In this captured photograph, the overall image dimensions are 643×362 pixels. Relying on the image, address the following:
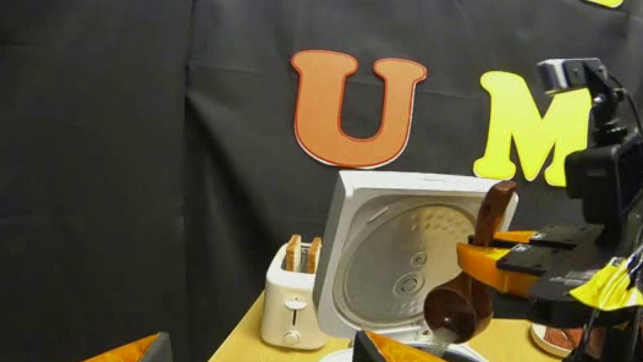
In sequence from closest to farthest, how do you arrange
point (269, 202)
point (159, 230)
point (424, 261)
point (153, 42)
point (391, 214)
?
point (391, 214)
point (424, 261)
point (153, 42)
point (159, 230)
point (269, 202)

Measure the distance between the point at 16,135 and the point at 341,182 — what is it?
520 mm

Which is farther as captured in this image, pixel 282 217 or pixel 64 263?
pixel 282 217

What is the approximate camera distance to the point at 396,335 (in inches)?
17.33

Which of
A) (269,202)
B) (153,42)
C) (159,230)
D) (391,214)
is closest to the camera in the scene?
(391,214)

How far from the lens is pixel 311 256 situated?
2.152 feet

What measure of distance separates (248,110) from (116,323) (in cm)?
61.1

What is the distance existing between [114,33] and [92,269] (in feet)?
1.704

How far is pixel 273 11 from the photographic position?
0.827 metres

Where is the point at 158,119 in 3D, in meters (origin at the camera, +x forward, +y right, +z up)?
(0.748, -0.337, 0.146)

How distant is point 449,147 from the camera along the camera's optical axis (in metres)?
0.850

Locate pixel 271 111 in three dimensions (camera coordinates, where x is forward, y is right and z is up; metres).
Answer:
(0.854, -0.109, 0.176)

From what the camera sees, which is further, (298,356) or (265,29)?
(265,29)

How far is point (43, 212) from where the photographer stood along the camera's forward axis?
0.538 metres

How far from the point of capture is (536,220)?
0.844 meters

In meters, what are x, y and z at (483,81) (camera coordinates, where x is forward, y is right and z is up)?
(0.824, 0.381, 0.257)

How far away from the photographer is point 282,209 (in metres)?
0.877

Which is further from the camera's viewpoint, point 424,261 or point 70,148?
point 70,148

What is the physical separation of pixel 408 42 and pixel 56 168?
0.784m

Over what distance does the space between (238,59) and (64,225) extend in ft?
1.806

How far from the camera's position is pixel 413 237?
1.288ft

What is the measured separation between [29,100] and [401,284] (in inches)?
24.66

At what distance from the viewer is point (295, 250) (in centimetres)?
66.0
